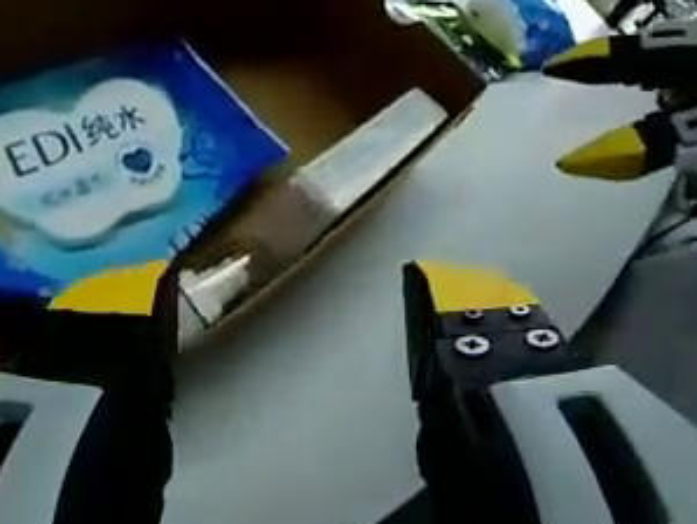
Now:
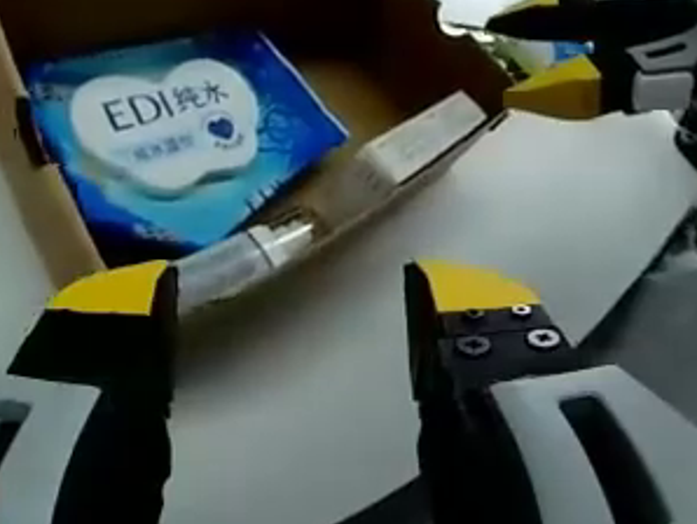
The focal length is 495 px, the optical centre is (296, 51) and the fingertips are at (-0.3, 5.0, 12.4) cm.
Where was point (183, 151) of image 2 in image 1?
[95, 192]
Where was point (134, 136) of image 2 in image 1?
[39, 181]
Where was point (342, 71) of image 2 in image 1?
[278, 73]
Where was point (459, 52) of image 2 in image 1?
[412, 41]
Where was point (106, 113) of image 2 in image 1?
[8, 157]
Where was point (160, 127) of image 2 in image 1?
[68, 167]
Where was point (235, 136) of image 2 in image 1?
[153, 168]
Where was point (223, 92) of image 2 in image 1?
[140, 116]
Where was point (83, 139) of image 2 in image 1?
out of view
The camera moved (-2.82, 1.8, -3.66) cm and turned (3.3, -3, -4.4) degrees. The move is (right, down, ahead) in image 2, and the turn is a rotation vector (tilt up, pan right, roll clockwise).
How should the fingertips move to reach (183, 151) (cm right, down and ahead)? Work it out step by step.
Match in image 1: (95, 192)
Lens distortion: too large to triangulate
Depth by eye ≈ 24.1 cm
Right of the camera ≈ -5.7 cm
Down from the camera ≈ 5.1 cm
Offset = (right, down, depth) − fingertips = (-5.7, 5.1, 24.1) − (-0.3, 5.0, 12.4) = (-5.4, 0.1, 11.7) cm
Between the fingers? no
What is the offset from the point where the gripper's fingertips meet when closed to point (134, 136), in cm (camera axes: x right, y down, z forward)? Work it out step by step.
Match in image 1: (39, 181)
Lens distortion: too large to triangulate
Depth by eye ≈ 23.2 cm
Right of the camera ≈ -8.0 cm
Down from the camera ≈ 4.2 cm
Offset = (right, down, depth) − fingertips = (-8.0, 4.2, 23.2) − (-0.3, 5.0, 12.4) = (-7.7, -0.8, 10.8) cm
Between the fingers? no
